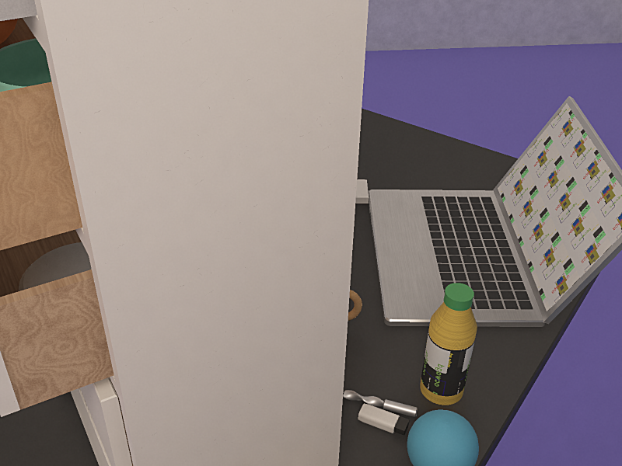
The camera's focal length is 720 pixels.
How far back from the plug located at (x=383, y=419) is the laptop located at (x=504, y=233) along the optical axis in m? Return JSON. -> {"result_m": 0.285}
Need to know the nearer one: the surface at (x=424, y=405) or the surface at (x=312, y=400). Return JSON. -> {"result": "surface at (x=312, y=400)"}
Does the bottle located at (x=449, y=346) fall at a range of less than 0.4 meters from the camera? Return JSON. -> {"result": false}
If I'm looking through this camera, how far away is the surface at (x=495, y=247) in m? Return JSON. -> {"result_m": 1.047}
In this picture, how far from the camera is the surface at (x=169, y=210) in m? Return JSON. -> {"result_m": 0.415}
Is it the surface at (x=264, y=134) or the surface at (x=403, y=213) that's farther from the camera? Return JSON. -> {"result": "surface at (x=403, y=213)"}
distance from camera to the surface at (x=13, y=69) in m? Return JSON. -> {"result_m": 0.445}
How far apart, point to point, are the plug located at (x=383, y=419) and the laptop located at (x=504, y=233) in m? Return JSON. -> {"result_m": 0.409}
